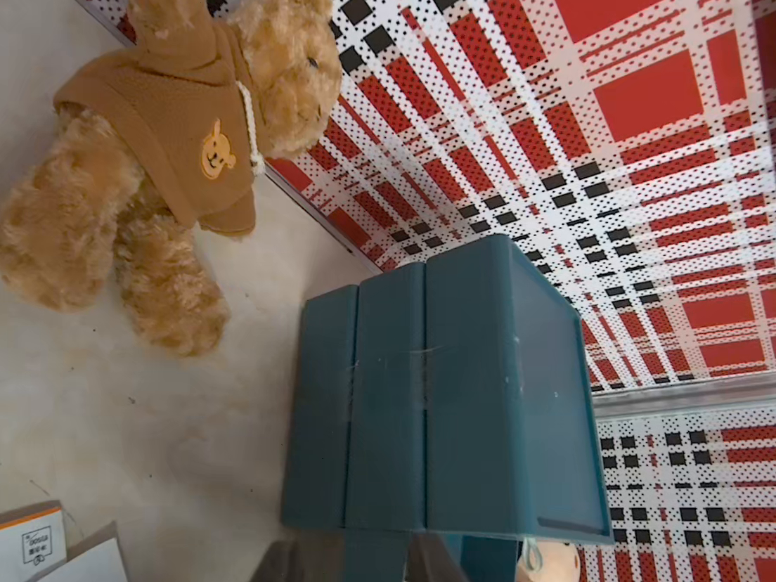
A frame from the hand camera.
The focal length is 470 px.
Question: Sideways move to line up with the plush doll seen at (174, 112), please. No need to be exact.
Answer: left: 5 in

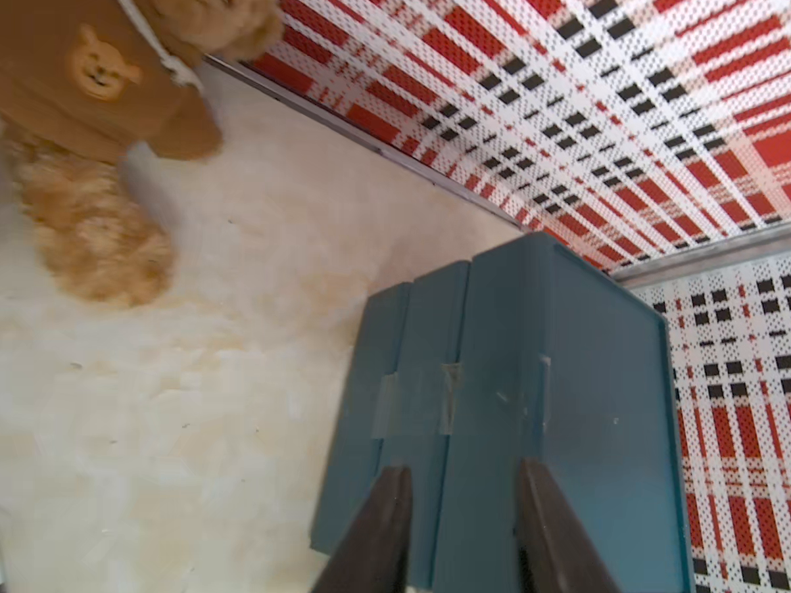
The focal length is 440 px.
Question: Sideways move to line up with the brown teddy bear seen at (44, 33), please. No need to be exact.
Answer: left: 9 in

